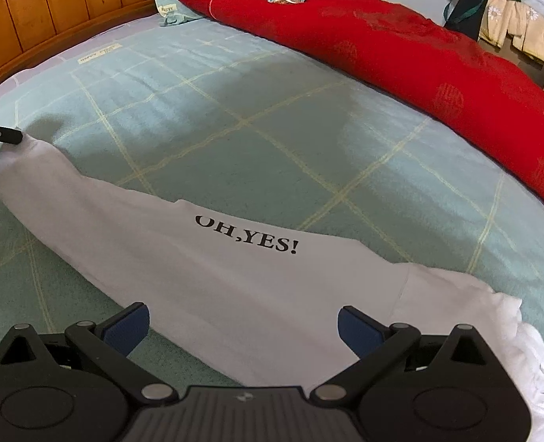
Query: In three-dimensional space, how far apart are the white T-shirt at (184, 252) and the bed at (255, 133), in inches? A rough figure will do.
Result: 7
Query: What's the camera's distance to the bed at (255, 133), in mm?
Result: 352
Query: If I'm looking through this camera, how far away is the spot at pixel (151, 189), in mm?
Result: 286
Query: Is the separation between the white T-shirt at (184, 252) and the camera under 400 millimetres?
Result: yes
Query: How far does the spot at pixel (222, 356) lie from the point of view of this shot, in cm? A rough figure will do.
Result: 19
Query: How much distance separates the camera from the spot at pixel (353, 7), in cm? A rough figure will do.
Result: 51
